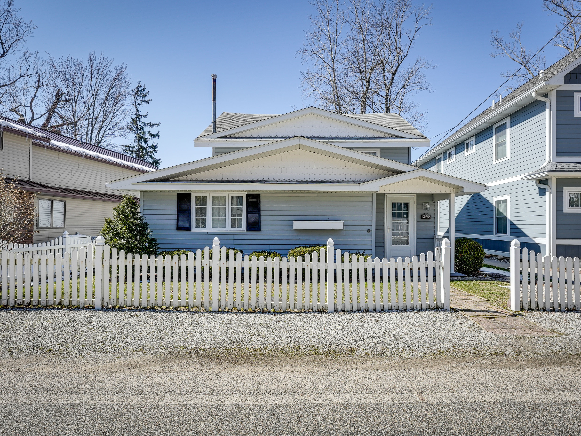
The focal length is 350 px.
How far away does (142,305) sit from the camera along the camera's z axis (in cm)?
627

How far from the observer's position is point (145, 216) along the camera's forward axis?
36.5 ft

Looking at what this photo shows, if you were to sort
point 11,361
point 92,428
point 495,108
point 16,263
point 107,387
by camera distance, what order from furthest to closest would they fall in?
point 495,108, point 16,263, point 11,361, point 107,387, point 92,428

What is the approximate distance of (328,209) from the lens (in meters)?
11.2

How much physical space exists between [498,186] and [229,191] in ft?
37.9

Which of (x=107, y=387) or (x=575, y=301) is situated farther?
(x=575, y=301)

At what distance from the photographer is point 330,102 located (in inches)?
1040

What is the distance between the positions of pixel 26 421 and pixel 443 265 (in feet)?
19.8

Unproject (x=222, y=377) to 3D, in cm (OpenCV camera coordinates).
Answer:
(-71, 167, 366)

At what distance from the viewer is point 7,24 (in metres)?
23.8

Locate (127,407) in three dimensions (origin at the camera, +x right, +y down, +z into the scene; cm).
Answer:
(-141, 165, 303)

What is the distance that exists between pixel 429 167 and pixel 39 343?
23567mm

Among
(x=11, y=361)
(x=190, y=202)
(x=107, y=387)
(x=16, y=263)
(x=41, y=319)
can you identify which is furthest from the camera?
(x=190, y=202)

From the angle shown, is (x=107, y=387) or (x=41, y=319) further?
(x=41, y=319)

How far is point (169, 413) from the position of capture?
9.63 feet

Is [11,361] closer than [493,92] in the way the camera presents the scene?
Yes

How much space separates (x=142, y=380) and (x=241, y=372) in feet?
3.29

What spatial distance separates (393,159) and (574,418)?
1258cm

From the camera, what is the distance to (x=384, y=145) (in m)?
14.3

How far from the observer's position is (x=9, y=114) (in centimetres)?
2540

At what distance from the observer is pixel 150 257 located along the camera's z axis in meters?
6.31

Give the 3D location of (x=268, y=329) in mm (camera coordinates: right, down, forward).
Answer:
(-321, 1674, 5203)

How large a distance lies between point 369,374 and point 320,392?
0.69 m
